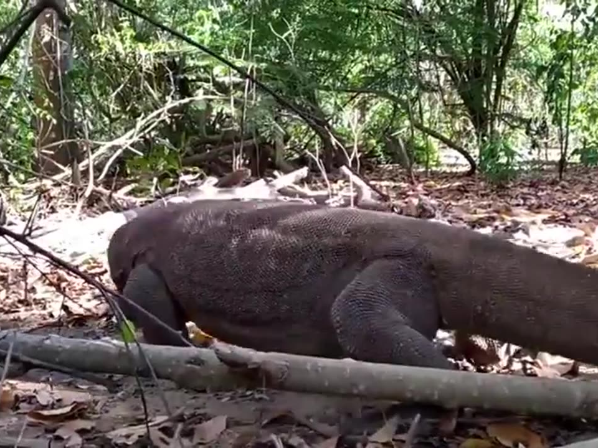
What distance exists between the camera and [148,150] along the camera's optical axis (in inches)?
362

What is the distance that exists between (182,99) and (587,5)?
552 cm

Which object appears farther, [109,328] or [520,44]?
[520,44]

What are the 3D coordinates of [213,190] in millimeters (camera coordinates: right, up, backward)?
(-677, 263, -7118)

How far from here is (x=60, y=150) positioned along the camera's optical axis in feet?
28.3

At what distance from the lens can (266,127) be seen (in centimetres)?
905

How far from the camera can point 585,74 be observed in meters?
14.2

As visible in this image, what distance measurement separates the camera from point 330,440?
2733 millimetres

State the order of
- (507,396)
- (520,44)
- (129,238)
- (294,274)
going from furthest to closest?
(520,44) → (129,238) → (294,274) → (507,396)

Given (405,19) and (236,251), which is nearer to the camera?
(236,251)

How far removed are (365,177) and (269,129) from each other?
4.19ft

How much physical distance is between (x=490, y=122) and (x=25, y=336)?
420 inches

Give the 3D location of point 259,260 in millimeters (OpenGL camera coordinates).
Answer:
(-160, -148, -3656)

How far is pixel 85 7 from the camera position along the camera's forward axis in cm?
882

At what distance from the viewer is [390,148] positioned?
41.7ft

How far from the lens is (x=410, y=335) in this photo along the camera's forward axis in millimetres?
3045

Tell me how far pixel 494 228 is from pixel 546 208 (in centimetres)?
125

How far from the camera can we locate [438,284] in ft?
10.5

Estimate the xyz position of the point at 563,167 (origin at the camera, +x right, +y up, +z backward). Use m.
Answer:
(3.06, 0.65, -10.51)

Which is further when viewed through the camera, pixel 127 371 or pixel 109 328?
pixel 109 328

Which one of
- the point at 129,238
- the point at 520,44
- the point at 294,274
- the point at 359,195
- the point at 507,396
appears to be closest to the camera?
the point at 507,396

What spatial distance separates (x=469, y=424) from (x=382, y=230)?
2.95ft

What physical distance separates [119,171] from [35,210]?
6680mm
